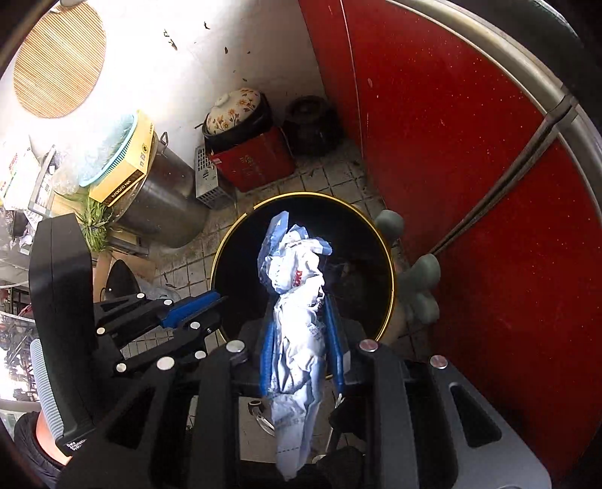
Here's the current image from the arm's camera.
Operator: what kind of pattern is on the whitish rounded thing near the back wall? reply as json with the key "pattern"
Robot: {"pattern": "floral"}
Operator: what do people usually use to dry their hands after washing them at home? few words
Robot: a hand towel
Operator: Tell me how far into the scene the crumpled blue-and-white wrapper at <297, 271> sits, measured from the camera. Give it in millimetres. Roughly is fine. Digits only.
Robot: 119
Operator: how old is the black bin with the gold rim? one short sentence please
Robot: i can't tell the bin's age from a photo.
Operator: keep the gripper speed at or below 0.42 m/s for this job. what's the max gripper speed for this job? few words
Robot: 0.42 m/s
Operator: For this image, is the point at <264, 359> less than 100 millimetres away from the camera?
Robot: Yes
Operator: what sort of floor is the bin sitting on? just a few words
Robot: a grey tiled floor
